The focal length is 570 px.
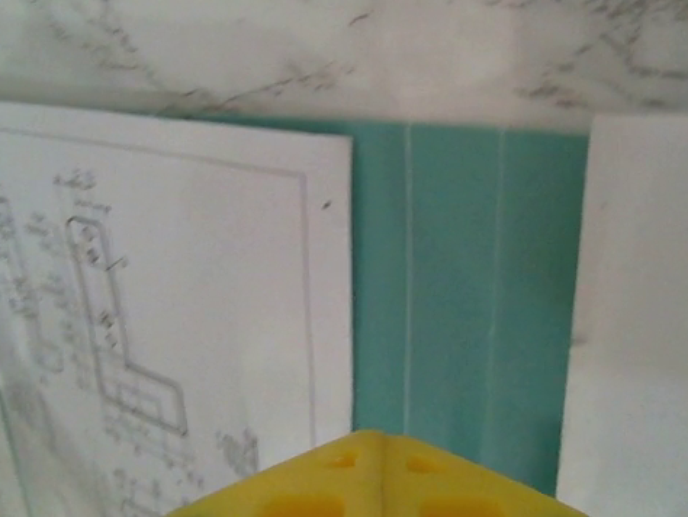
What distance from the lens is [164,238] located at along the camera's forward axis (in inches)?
6.85

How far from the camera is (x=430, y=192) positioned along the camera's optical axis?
0.383 feet

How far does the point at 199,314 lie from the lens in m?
0.17

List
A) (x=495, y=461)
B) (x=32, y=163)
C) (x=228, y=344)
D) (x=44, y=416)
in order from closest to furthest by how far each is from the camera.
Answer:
(x=495, y=461) → (x=228, y=344) → (x=32, y=163) → (x=44, y=416)

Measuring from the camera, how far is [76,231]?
0.666ft

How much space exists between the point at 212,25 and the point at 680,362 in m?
0.12

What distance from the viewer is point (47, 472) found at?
286mm

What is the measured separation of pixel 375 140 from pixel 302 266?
0.04 meters

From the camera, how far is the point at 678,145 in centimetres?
8.6

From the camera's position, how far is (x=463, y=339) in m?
0.12

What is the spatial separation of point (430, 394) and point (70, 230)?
0.14 m

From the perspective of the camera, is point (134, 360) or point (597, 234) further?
point (134, 360)

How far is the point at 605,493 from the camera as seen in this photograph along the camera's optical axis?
11.2 cm

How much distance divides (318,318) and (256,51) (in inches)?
2.60

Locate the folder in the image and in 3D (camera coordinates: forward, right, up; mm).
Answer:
[466,267], at (117, 25, -2)

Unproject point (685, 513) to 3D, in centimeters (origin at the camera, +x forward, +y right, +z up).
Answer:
(10.4, 6.4, -4.8)

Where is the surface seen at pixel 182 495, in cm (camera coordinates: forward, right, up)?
(21.5, -5.9, -8.7)
